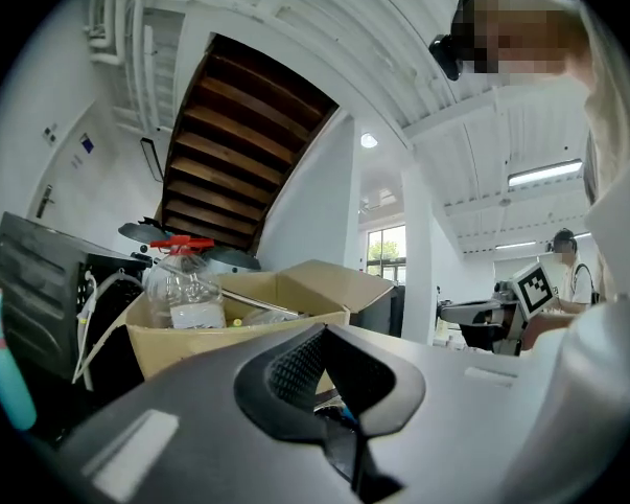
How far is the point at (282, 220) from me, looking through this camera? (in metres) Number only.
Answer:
1.73
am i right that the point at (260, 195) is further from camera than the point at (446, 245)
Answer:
no
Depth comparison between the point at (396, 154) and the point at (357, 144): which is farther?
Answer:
point at (396, 154)
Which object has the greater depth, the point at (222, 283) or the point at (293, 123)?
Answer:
point at (293, 123)
